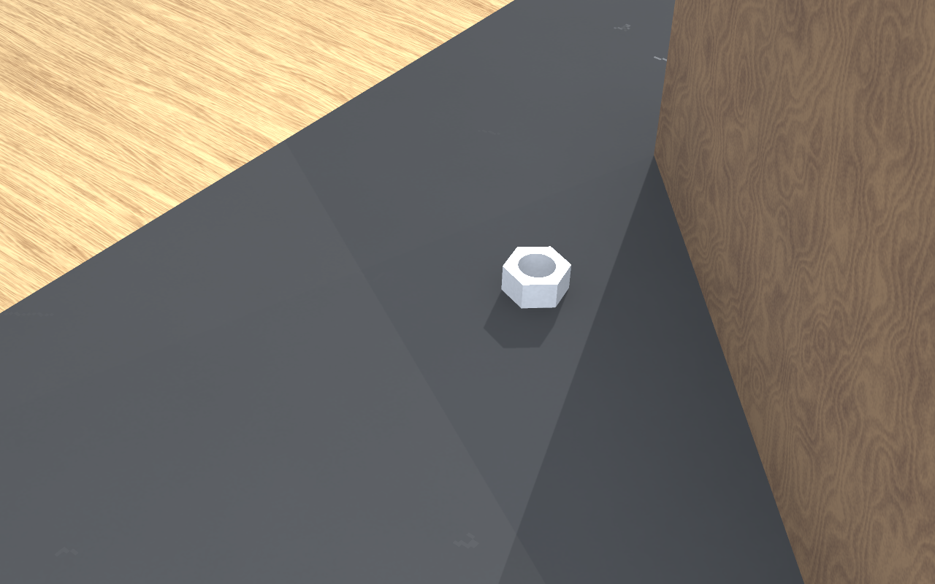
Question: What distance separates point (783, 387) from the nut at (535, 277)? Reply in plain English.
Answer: Measured point to point, point (783, 387) and the nut at (535, 277) are 7.2 cm apart.

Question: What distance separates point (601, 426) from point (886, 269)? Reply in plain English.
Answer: Measured point to point, point (601, 426) and point (886, 269) are 8.4 cm apart.

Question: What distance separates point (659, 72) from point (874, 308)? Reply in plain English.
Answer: Measured point to point, point (659, 72) and point (874, 308) are 17.8 cm apart.

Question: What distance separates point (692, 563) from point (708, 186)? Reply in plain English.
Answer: Measured point to point, point (692, 563) and point (708, 186) are 8.6 cm apart.

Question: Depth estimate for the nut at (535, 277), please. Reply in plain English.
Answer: The distance from the camera to the nut at (535, 277) is 31.0 cm.

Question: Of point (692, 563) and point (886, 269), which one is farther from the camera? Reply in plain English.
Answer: As for point (886, 269) and point (692, 563), the farther away is point (692, 563).

